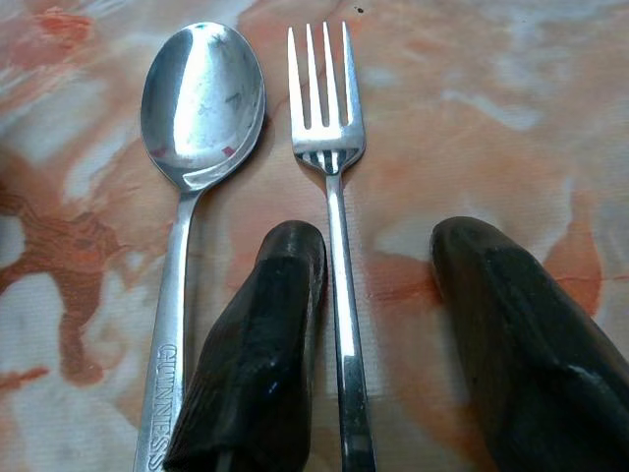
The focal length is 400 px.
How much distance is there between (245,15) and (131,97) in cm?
6.4

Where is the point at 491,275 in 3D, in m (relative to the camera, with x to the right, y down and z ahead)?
(0.034, 0.008, 0.073)

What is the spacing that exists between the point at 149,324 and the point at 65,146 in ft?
0.273

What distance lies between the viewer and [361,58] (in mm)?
152

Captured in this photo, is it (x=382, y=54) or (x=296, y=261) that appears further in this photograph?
(x=382, y=54)

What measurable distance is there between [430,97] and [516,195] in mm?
46

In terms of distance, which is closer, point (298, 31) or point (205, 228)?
point (205, 228)

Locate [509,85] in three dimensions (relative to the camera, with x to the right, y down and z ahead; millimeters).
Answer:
(70, -52, 138)

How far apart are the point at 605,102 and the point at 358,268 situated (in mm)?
102

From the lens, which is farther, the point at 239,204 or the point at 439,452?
the point at 239,204

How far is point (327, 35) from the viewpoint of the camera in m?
0.160

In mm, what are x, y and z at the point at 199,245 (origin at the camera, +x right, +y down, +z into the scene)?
(-33, 4, 115)

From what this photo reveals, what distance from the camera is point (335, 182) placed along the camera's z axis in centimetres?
12.1

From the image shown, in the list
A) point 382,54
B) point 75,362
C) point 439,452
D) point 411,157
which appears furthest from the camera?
point 382,54

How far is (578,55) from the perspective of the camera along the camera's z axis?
0.141m

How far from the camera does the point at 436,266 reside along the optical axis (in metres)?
0.104

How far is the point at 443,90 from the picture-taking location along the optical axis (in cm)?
13.9

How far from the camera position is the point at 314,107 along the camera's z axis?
0.137 m

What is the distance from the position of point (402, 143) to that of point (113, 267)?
98 mm

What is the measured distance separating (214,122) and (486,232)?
0.283 ft

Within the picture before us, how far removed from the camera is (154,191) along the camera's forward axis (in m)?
0.130

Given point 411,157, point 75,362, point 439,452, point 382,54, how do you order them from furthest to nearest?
point 382,54
point 411,157
point 75,362
point 439,452

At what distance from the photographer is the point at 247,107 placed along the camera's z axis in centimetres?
12.7
